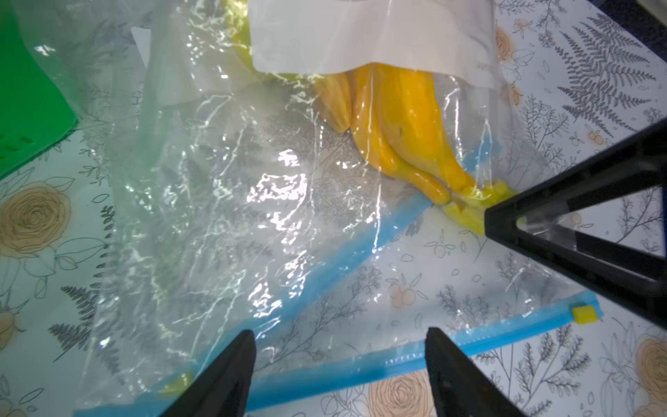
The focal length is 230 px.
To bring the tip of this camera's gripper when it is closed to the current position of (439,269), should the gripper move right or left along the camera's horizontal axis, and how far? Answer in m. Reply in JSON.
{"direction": "right", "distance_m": 0.069}

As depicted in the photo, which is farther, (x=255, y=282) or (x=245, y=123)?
(x=245, y=123)

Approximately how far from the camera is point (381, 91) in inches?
5.10

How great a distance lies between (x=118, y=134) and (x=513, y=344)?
289 millimetres

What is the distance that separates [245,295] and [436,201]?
0.132 metres

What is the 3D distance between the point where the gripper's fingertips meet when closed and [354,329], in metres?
0.052

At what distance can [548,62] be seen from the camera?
0.720ft

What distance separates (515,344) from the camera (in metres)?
0.151

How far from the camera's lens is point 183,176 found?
0.154 metres

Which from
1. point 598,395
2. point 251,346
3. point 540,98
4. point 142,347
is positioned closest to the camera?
point 251,346

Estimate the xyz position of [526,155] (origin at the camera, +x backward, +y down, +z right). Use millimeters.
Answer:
(-189, -38, 153)

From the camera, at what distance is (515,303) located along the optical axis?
15.8 cm

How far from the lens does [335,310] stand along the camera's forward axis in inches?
5.67

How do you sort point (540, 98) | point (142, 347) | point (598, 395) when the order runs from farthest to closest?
point (540, 98), point (598, 395), point (142, 347)

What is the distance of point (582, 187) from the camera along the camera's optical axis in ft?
0.306

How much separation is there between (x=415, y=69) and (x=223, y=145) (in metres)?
0.129

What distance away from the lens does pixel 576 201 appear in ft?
0.356

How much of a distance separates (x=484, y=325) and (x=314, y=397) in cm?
11.3

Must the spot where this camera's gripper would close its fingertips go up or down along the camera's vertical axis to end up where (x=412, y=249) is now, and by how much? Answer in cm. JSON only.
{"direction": "up", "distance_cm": 2.3}

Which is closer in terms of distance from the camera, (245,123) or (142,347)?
(142,347)

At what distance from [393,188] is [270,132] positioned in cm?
9.6

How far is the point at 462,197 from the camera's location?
0.144m

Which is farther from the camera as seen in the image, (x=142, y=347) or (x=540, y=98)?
(x=540, y=98)

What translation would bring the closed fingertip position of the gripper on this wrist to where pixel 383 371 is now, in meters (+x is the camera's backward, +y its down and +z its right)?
(-0.043, 0.040, 0.027)

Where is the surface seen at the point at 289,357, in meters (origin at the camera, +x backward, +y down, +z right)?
(-0.135, 0.081, -0.027)

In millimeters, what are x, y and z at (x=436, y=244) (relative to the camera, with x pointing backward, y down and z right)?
(-162, 25, 68)

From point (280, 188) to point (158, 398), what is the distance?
125 millimetres
